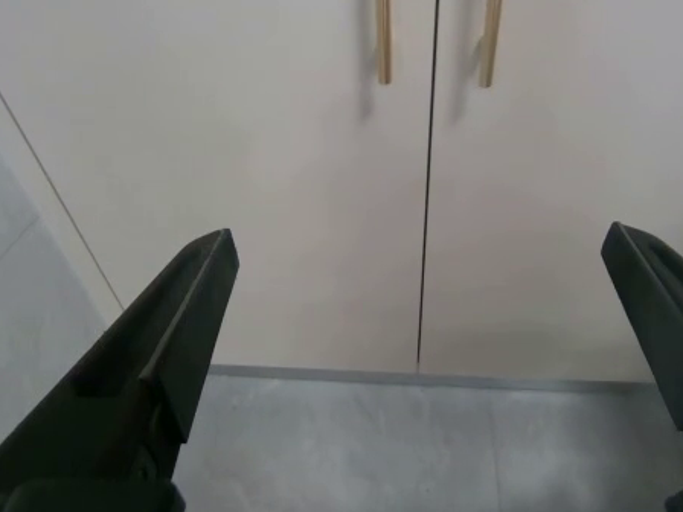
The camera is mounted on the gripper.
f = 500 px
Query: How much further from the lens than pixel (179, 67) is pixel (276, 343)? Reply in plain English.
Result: 286 millimeters farther.
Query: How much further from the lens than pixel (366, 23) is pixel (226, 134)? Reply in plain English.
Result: 88 millimeters farther.
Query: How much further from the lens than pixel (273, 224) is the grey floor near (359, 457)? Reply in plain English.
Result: 235 millimeters farther.
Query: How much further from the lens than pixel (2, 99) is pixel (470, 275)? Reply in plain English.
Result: 108 millimeters farther.
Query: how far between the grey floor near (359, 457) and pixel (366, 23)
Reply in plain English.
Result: Best guess: 652 millimeters.
